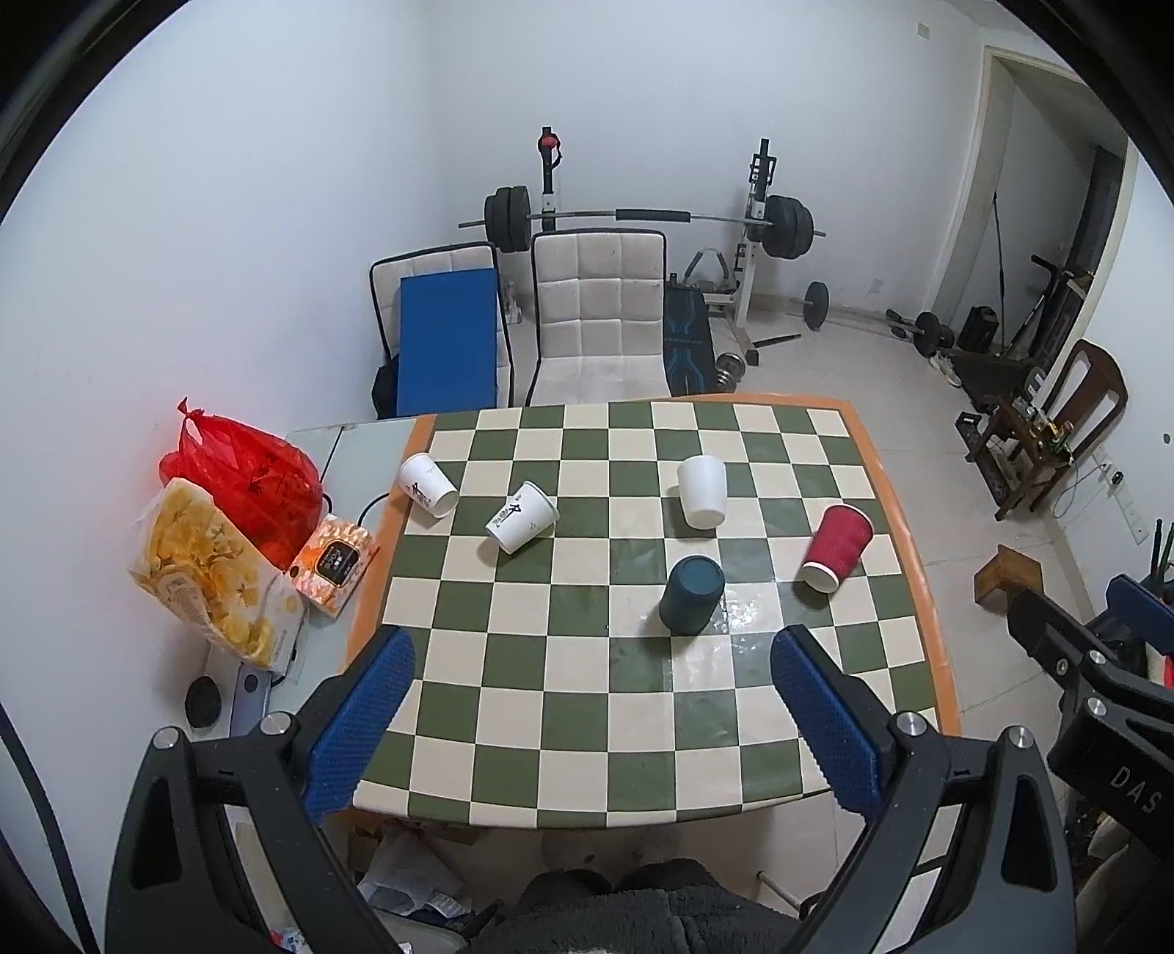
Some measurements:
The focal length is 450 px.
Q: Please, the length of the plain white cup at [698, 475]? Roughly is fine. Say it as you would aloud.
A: eleven centimetres
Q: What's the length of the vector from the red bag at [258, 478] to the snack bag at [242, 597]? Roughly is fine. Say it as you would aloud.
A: twenty centimetres
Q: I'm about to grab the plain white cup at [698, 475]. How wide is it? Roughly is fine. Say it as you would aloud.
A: seven centimetres
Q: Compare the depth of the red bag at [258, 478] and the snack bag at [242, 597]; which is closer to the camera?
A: the snack bag
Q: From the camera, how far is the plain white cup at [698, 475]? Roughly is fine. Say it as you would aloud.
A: sixty-three centimetres
